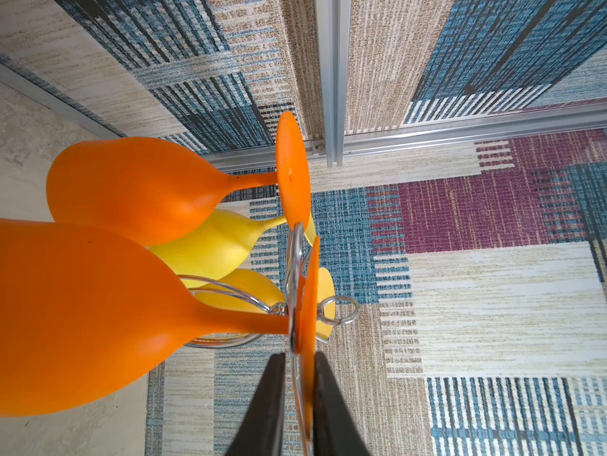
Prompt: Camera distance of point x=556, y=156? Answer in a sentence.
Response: Looking through the camera, point x=556, y=156 is about 48.5 cm away.

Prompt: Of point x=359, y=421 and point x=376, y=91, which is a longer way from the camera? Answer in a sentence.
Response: Comparing point x=376, y=91 and point x=359, y=421, the more distant object is point x=359, y=421.

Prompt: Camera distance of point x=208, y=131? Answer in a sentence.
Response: Judging by eye, point x=208, y=131 is 48.0 cm from the camera.

